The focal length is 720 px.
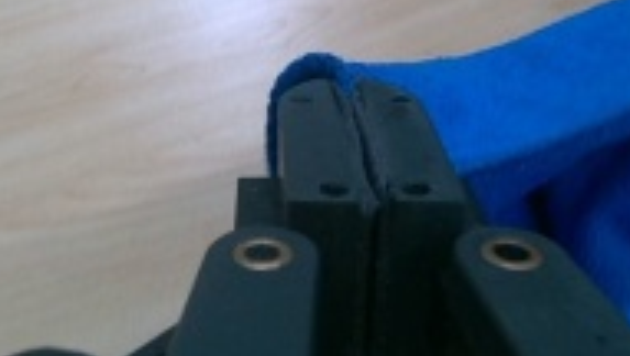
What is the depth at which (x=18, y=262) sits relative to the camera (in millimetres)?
225

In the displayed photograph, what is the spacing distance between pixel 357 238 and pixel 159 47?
24.4 centimetres

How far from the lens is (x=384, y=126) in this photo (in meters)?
0.099

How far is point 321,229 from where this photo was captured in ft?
0.273

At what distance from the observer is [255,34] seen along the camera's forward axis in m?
0.322

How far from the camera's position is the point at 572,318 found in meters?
0.065

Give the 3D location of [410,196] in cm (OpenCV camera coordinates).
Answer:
(1.1, 0.2, 8.5)

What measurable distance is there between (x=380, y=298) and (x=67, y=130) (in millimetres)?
210

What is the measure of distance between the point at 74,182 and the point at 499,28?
0.710ft

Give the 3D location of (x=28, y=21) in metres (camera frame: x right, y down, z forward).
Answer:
(-0.129, -0.070, 0.309)

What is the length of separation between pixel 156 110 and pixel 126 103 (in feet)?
0.041

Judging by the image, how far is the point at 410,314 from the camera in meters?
0.085

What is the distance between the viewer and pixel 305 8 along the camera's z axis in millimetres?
343

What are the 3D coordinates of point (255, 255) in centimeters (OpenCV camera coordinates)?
(-0.6, 0.8, 7.5)

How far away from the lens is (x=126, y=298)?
0.223 meters

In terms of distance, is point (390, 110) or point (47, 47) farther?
point (47, 47)

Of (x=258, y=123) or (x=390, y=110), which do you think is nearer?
(x=390, y=110)

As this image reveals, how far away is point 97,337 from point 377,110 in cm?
14.0

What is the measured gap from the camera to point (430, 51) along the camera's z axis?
0.332m
